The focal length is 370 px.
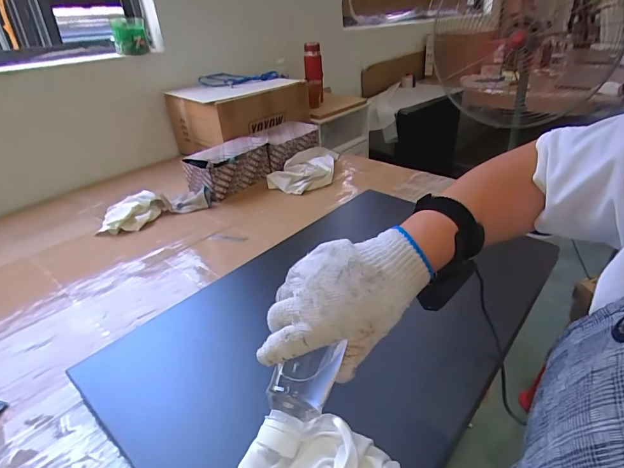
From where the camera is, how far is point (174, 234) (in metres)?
1.111

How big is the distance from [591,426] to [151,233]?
108.6 centimetres

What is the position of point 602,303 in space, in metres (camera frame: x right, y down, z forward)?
(0.193, 0.046, 0.233)

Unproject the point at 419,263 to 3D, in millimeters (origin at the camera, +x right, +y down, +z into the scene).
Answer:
(87, 23, 294)

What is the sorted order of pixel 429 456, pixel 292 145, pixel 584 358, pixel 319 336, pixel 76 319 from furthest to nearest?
pixel 292 145
pixel 76 319
pixel 429 456
pixel 319 336
pixel 584 358

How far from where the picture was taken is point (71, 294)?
83.5 cm

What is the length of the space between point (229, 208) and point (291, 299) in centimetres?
87.2

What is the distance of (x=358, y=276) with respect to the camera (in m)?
0.292

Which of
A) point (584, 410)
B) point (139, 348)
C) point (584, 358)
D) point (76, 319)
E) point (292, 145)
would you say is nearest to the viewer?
point (584, 410)

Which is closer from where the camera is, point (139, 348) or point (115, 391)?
point (115, 391)

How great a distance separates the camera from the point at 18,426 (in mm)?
563

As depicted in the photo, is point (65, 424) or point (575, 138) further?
point (65, 424)

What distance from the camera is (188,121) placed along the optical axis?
57.82 inches

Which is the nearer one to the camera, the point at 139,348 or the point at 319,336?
the point at 319,336

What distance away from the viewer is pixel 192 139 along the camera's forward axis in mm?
1521

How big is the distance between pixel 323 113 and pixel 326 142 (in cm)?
32.6

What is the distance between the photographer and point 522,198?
1.060ft

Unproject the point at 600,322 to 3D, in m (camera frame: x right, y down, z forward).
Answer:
(0.189, 0.058, 0.229)

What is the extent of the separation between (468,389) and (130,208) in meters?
0.970

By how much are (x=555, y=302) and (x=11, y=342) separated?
6.767ft

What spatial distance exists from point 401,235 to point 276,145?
3.620 ft

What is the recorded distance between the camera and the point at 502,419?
1167mm

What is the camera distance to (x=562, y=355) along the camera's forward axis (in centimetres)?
24.8
